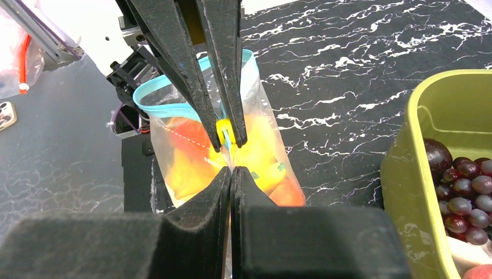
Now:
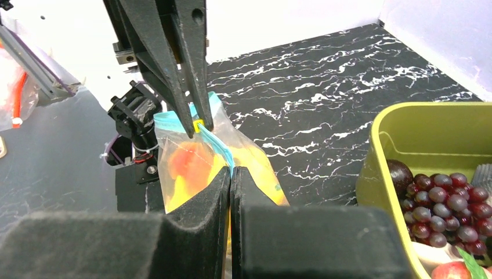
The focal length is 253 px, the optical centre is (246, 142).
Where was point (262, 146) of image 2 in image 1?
[277, 117]
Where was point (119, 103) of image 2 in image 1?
[120, 70]
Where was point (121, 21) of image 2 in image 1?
moved
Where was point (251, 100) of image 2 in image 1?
[267, 64]
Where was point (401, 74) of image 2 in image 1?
[448, 32]
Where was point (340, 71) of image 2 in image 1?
[372, 29]
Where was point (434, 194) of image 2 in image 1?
[480, 184]
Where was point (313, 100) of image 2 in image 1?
[337, 64]
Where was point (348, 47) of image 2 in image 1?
[384, 1]
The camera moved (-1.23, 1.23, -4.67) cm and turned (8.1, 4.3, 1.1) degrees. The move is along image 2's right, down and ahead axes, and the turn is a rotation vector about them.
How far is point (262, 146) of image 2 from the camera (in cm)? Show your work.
Match in image 1: (277, 117)
Lens distortion: small
With the camera's turn undone = (277, 117) rotated by (-8.1, -4.3, -1.1) degrees = (258, 153)
Disparity in y = 153 - 146 = 7 px, too small to triangulate
Estimated depth: about 54.0 cm
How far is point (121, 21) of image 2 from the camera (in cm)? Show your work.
Match in image 1: it moved, so can't triangulate
Estimated depth: about 18.3 cm
